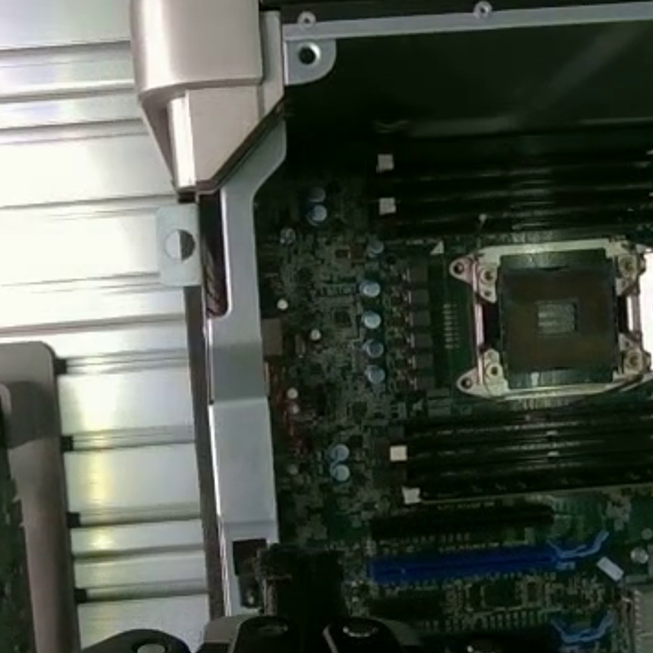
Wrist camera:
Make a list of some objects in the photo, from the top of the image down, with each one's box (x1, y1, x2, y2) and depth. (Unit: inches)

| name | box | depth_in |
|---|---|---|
| blue plastic part | [369, 532, 607, 585] | 13.8 |
| blue plastic part | [550, 613, 613, 647] | 13.7 |

